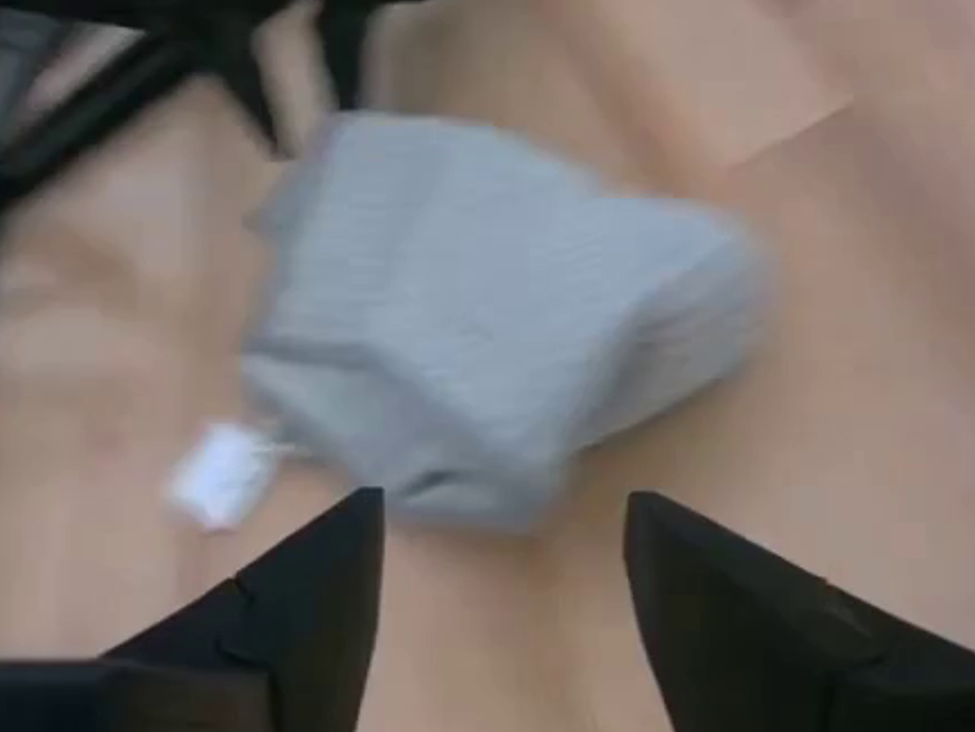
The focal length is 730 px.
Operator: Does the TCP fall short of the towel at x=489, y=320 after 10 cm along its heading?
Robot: No
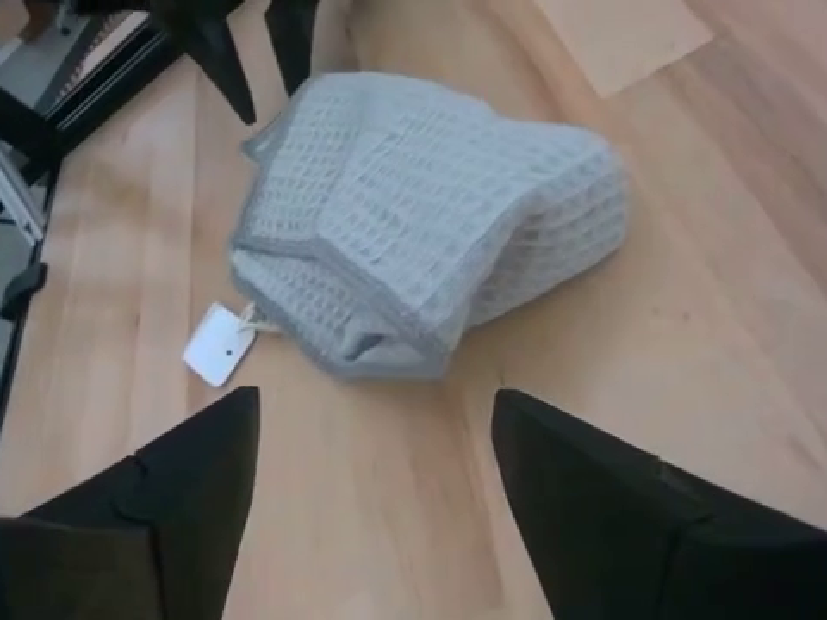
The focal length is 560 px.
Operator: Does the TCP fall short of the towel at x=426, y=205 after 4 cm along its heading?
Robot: Yes
